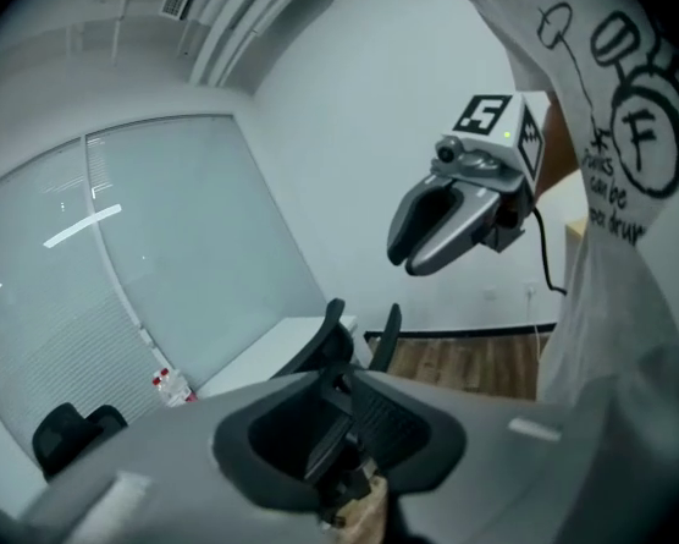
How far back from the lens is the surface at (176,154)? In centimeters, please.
79.1 cm
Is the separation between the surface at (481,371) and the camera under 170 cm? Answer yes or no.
yes
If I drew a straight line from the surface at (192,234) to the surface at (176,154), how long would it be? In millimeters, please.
557 mm
